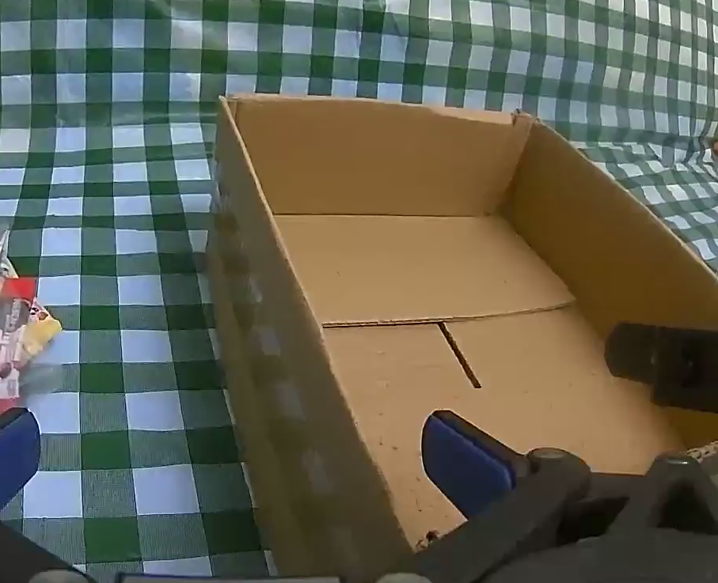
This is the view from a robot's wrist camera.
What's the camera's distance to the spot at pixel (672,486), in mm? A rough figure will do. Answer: 83 millimeters
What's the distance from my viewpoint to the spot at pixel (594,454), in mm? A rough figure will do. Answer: 341 millimeters
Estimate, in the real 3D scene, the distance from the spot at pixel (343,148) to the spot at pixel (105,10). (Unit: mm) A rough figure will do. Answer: 303 millimeters
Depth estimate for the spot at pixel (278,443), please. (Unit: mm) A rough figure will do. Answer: 260 millimeters
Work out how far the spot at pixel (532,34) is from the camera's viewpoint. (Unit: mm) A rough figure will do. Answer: 705 millimeters
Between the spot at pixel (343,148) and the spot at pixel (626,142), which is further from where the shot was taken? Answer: the spot at pixel (626,142)
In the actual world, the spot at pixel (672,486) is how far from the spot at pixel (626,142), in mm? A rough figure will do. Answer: 875 millimeters
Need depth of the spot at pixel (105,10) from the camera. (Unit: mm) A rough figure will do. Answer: 510 millimeters
